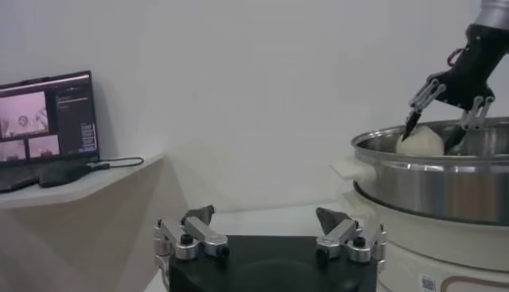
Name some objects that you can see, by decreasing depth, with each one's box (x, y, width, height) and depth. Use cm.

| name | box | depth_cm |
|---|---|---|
| black laptop | [0, 71, 99, 122] | 74.3 |
| black computer mouse | [39, 162, 54, 26] | 50.7 |

